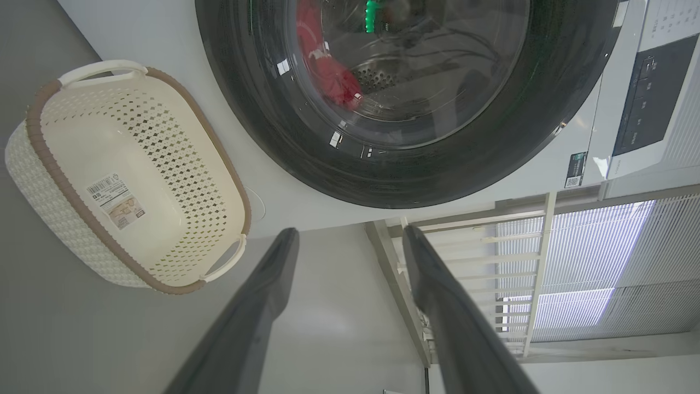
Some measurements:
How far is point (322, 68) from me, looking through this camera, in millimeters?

About 418 millimeters

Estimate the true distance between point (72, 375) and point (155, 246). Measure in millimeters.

About 193 millimeters

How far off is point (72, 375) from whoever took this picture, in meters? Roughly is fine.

About 0.30 meters

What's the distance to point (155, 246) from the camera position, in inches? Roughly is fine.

About 17 inches

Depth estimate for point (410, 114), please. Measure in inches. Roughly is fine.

About 17 inches

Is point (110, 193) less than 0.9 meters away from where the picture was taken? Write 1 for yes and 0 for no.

1

